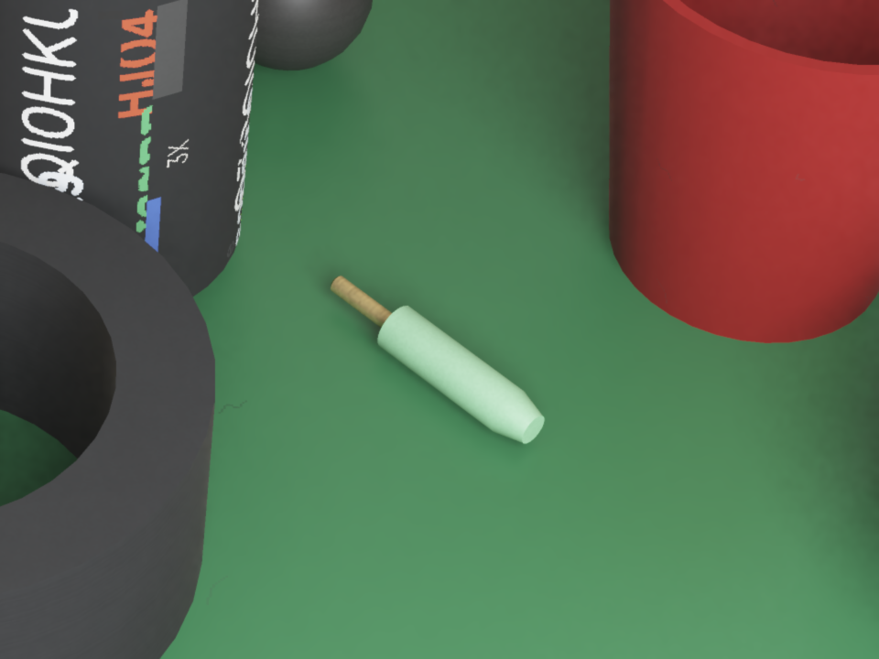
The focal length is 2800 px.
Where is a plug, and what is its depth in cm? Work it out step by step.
Pixel: (448, 366)
Opposite edges: (420, 377), (450, 337)
Size in pixels = √((450 - 420)² + (377 - 337)²) = 50 px
True size ≈ 1.0 cm
Depth = focal length × true size / size in pixels = 2800 × 1.0 / 50 = 56.0 cm
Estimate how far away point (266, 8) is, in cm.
63.9
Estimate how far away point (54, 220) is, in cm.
55.1
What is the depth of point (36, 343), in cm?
56.0
